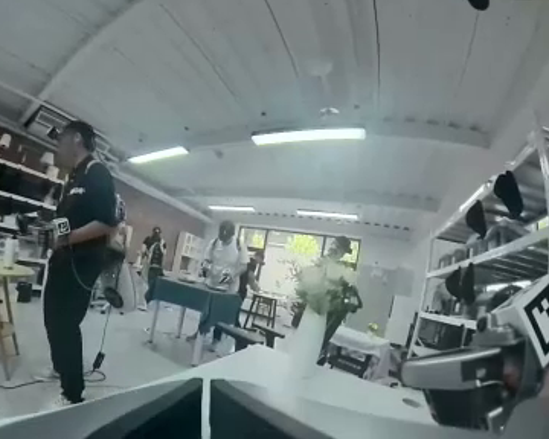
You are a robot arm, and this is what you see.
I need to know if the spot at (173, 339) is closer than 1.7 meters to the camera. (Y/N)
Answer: N
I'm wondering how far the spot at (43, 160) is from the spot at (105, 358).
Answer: 3.08 meters
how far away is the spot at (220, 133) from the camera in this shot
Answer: 3.19 meters
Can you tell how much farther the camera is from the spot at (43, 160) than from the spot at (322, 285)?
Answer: 1.78 meters
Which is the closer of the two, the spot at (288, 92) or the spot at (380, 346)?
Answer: the spot at (380, 346)
